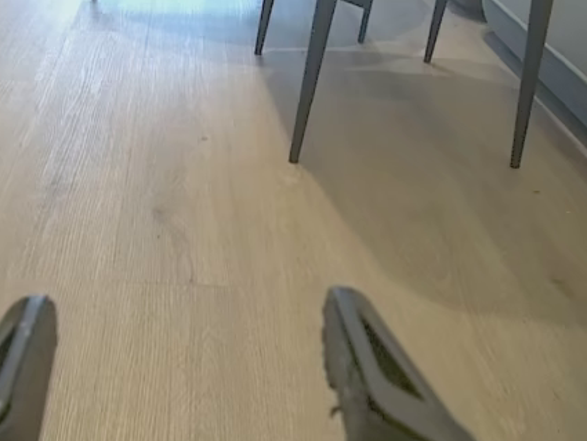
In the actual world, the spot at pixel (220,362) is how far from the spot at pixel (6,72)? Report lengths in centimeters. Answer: 87.5 centimetres.
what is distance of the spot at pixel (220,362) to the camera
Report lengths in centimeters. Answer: 75.3 centimetres.
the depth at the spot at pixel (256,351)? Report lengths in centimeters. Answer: 77.5 centimetres.
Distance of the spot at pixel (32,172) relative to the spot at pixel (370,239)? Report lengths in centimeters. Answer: 53.3 centimetres.
